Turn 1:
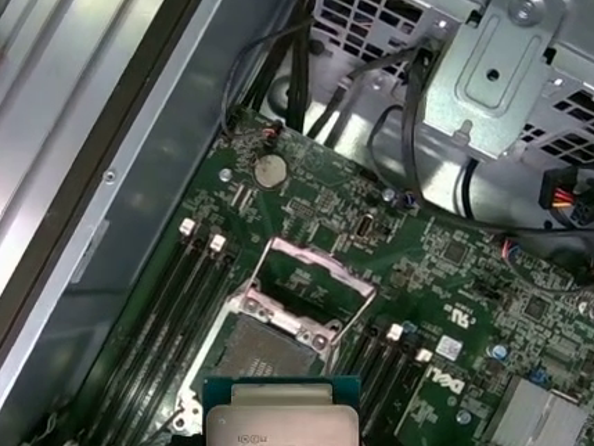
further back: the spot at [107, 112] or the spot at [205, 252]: spot at [205, 252]
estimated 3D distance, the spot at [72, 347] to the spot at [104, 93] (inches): 6.9
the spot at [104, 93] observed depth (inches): 14.3
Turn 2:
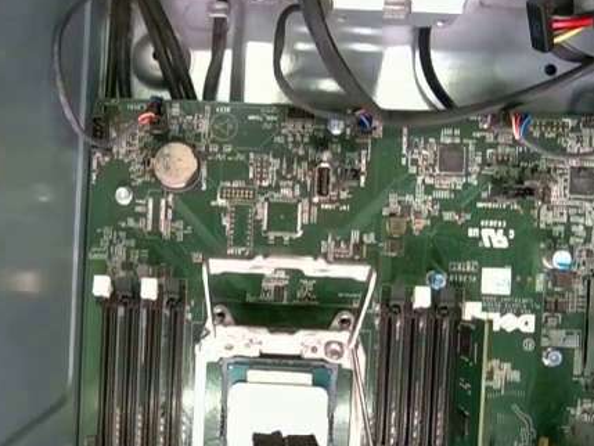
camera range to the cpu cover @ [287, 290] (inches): 9.7
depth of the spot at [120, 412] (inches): 9.3
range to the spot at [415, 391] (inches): 9.6
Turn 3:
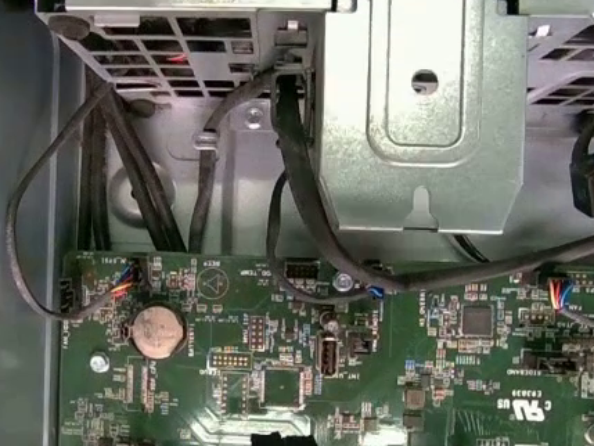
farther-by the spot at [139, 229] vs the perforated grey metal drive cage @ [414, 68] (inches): 3.7
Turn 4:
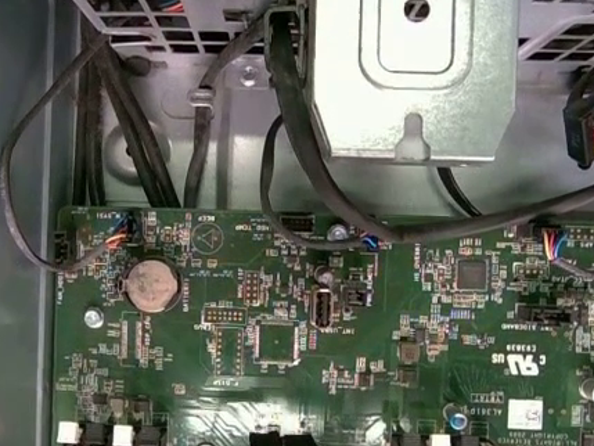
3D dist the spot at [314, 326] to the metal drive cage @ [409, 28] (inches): 4.7
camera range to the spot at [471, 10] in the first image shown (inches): 10.8
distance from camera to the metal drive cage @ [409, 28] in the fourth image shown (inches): 5.3
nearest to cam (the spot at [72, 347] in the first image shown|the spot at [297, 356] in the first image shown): spot at [72, 347] in the first image shown
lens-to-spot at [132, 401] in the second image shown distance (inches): 9.4
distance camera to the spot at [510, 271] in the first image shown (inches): 13.5
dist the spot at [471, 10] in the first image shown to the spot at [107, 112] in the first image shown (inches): 7.3
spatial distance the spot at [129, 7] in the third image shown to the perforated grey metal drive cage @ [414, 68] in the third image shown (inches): 2.8
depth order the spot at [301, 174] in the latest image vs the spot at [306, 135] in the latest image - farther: spot at [301, 174] in the latest image
